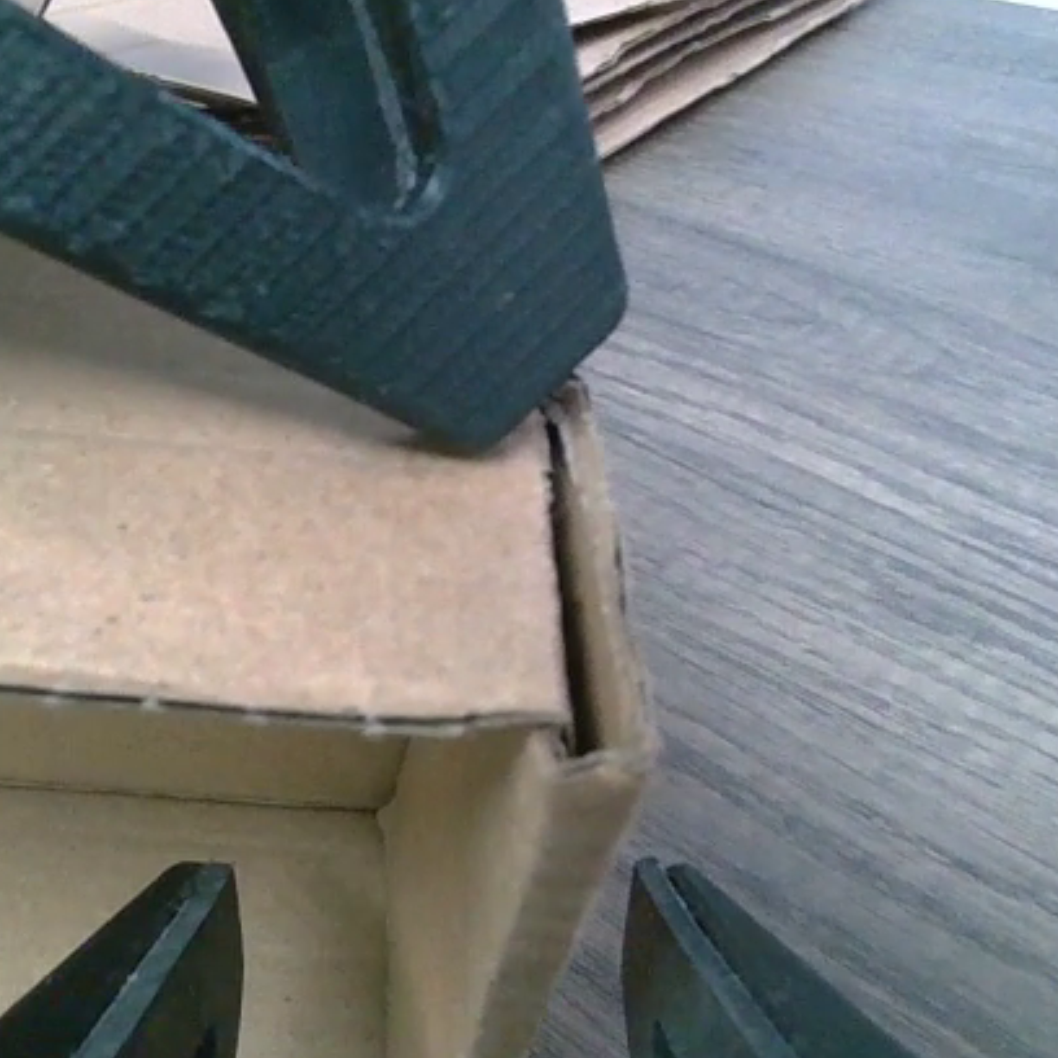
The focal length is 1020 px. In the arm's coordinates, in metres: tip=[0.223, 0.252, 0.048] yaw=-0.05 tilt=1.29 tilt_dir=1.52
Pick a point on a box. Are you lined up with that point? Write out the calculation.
Box: pixel (11, 600)
Where the gripper would land if it went straight down: (429, 925)
Offset right in the image ≈ -0.023 m
Offset up in the image ≈ -0.008 m, after correcting for the viewing angle (in raw pixels, the point is above the landing spot)
Image right, in the arm's axes = (cos(yaw), sin(yaw)) = (cos(-0.05), sin(-0.05)) = (0.999, -0.050)
Image up, in the arm's axes = (-sin(yaw), cos(yaw)) = (0.050, 0.999)
Move = offset right * image right + offset up * image up = -0.023 * (0.999, -0.050) + (-0.008) * (0.050, 0.999) = (-0.023, -0.007) m
New position = tip + move = (0.223, 0.252) + (-0.023, -0.007) = (0.200, 0.245) m
Length of the move = sqrt((-0.023)^2 + (-0.007)^2) = 0.024 m
Lined up (within 0.02 m)? 0.024 >= 0.02, so no
